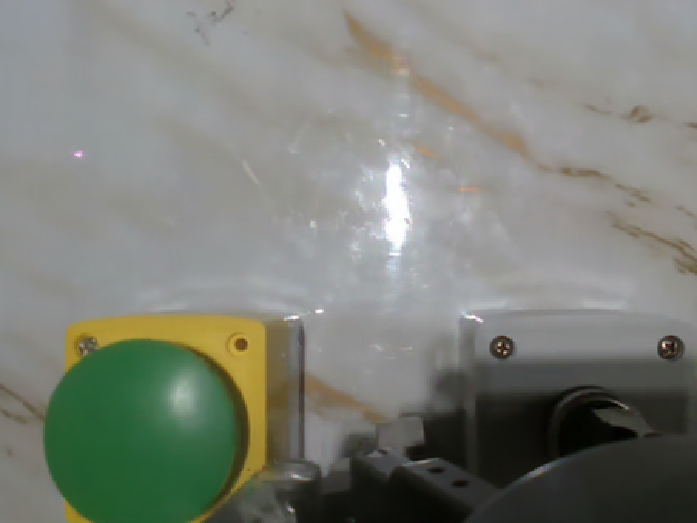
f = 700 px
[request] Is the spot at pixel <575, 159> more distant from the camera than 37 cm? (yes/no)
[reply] No
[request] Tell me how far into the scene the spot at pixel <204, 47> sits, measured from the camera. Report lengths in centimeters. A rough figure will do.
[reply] 31 cm
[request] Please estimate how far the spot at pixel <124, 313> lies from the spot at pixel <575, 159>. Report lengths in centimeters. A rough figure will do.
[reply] 21 cm
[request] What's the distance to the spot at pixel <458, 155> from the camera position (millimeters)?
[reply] 297 mm
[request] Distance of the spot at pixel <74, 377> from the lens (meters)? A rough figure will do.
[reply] 0.22 m
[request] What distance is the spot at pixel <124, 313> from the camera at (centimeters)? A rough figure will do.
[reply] 31 cm
